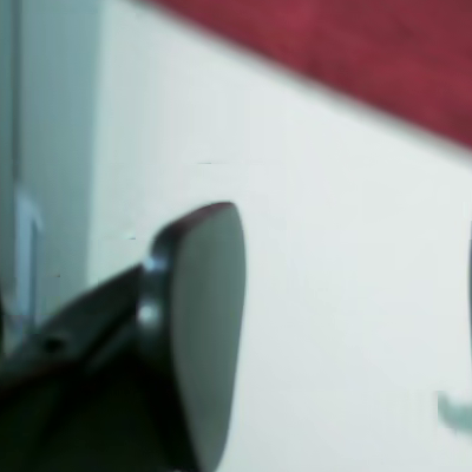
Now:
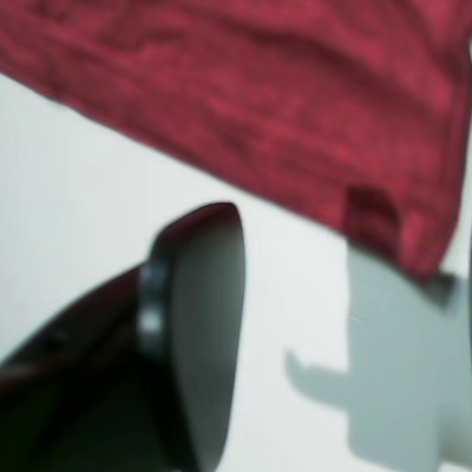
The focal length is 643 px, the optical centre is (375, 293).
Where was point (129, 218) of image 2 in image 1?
[345, 179]
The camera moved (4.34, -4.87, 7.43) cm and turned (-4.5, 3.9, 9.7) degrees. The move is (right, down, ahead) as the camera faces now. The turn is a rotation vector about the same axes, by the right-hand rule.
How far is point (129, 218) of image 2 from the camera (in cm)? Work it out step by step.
Same point in image 1: (345, 179)
Lens distortion: small
Without the rotation = (345, 179) rotated by (4.5, -3.9, -9.7) degrees = (277, 136)
Parallax in x = 277 − 129 = 148 px
Pixels from centre = 277 − 375 = -98 px
Depth = (focal length × move right − pixels from centre × move ahead) ÷ parallax = (643 × 4.34 − (-98) × 7.43) ÷ 148 = (2790.62 − (-728.14)) ÷ 148 = 3518.76 ÷ 148 = 23.8 cm
